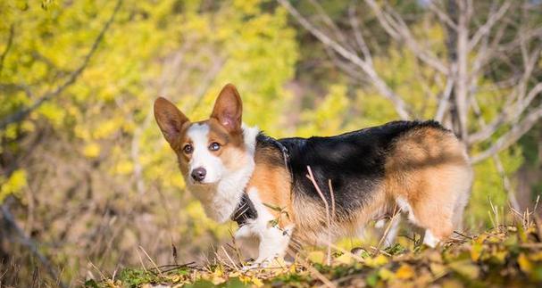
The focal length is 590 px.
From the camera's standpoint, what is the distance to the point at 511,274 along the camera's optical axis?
1.82 meters

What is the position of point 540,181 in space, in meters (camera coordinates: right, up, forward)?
(8.54, -1.19, 18.55)

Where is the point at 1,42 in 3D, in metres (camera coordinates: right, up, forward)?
(-3.64, 1.38, 7.92)

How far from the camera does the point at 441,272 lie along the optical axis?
74.8 inches

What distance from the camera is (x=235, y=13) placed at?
42.9 ft

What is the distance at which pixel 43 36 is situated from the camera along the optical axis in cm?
909

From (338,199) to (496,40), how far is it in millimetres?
5483

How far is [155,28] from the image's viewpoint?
40.0 ft

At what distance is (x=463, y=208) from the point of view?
3975 mm

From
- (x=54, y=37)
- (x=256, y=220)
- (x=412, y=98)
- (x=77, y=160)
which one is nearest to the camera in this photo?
(x=256, y=220)

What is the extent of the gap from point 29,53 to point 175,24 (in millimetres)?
4849

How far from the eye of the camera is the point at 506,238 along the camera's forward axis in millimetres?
2389

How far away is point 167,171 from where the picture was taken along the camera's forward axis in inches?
387

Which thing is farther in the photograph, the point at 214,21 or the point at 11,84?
the point at 214,21

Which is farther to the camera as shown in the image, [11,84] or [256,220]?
[11,84]

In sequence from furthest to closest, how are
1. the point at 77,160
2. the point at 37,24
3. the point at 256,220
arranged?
the point at 77,160 > the point at 37,24 > the point at 256,220

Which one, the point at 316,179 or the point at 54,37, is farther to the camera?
the point at 54,37

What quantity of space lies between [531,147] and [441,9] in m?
13.0

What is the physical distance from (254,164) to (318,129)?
7.20 metres

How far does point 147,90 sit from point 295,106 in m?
18.8

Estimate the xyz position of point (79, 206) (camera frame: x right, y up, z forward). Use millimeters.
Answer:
(-3411, -1116, 10461)

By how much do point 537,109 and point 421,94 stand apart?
22.8ft

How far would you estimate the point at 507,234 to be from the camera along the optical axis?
2.71 metres
